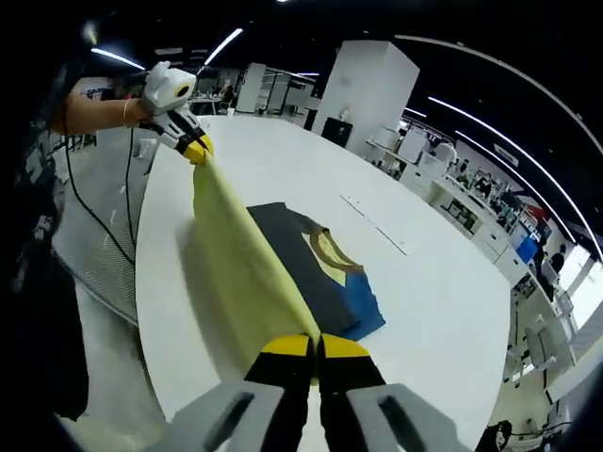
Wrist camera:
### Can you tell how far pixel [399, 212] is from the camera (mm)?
667

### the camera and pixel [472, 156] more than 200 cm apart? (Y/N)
Y.

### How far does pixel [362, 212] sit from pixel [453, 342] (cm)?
43.0

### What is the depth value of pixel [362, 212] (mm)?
575

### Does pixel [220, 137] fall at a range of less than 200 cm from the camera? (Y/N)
Y.

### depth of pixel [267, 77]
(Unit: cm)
445.0

